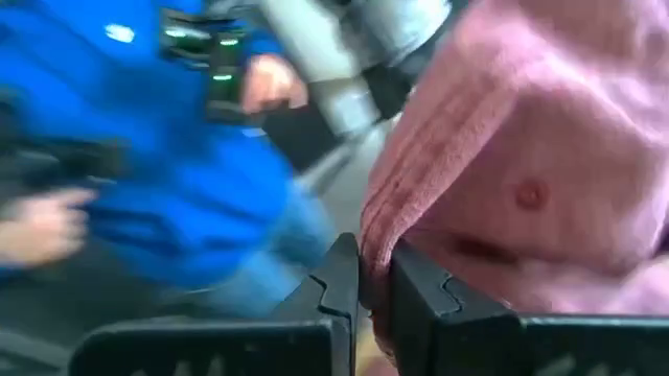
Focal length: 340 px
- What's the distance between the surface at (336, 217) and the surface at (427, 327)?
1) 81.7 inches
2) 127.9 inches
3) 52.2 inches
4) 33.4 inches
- 1
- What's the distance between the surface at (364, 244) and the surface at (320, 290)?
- 1.1 inches
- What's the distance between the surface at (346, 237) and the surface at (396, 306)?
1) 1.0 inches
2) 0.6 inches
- 1
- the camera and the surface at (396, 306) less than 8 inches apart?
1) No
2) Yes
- 2
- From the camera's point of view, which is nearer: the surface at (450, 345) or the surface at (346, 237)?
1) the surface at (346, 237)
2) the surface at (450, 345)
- 2
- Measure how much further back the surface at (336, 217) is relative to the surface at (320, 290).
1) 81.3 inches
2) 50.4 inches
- 1
